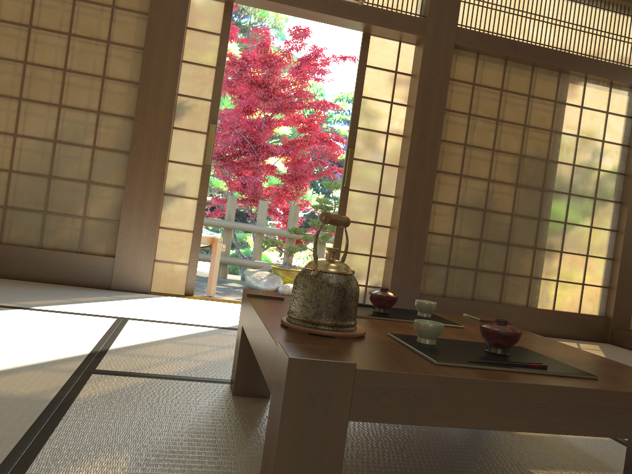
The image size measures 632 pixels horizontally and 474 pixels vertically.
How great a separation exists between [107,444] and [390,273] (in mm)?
3167

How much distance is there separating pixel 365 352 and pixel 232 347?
1.49 meters

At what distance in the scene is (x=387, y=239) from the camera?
4.47 meters

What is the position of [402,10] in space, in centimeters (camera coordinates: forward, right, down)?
(431, 68, -178)

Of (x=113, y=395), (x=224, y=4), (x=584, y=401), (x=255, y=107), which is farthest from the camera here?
(x=255, y=107)

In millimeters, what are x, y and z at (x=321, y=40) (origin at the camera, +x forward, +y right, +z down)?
(10587, 113, -3802)

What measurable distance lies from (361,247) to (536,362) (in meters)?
3.17

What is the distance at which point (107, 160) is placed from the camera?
12.7 feet

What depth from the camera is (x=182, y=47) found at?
12.8ft

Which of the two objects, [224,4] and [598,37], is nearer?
[224,4]

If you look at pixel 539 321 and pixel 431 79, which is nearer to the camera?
pixel 431 79

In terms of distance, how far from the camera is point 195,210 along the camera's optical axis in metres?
4.13

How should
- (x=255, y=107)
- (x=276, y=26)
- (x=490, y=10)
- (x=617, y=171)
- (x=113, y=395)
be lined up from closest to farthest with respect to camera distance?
(x=113, y=395) < (x=490, y=10) < (x=617, y=171) < (x=255, y=107) < (x=276, y=26)

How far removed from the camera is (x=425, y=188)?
14.1ft

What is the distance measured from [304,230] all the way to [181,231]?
2.42m

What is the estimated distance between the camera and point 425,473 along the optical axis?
1.42 metres

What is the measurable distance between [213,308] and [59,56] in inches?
81.0

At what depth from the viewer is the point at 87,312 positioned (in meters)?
2.91

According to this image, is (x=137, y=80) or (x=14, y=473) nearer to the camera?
(x=14, y=473)

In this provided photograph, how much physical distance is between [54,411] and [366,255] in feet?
10.3

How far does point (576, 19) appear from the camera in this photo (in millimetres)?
4640

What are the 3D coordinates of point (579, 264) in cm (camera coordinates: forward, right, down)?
(473, 227, 24)

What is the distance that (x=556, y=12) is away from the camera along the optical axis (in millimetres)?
4599
